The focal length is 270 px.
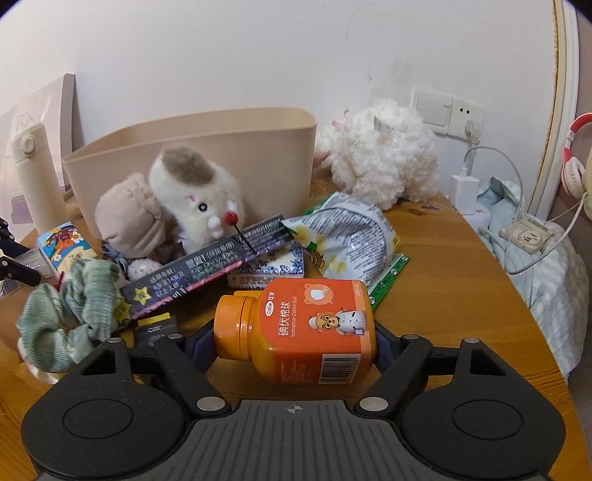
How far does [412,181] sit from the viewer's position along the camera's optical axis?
13.20 inches

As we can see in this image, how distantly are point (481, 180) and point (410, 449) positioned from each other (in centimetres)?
63.9

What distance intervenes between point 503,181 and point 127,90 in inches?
32.16

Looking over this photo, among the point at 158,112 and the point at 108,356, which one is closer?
the point at 108,356

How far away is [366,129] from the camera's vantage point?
0.316 metres

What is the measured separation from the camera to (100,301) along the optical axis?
132 millimetres

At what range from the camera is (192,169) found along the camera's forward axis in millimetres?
173

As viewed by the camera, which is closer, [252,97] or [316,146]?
[316,146]

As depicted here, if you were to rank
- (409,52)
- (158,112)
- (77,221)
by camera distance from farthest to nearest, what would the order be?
(158,112)
(409,52)
(77,221)

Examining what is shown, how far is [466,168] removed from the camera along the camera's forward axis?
371 mm

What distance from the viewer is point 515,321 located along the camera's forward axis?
19.5 cm

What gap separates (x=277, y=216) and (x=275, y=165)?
0.050m

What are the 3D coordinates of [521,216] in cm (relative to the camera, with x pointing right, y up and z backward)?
(43.9, 8.4, -39.5)

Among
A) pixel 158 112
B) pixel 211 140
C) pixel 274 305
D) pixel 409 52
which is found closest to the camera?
pixel 274 305

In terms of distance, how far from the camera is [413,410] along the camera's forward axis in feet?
0.173

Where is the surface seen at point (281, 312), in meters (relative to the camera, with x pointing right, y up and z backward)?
(-0.005, -0.022, -0.117)

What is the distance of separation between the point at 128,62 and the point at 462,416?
28.03 inches

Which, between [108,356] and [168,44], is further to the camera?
[168,44]

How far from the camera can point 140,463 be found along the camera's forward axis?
35mm

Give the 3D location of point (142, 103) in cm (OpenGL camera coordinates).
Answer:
(-32.9, 34.3, -47.1)

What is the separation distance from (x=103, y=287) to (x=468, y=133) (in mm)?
626

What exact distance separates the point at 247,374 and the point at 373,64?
52.7 centimetres

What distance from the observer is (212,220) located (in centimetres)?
18.7
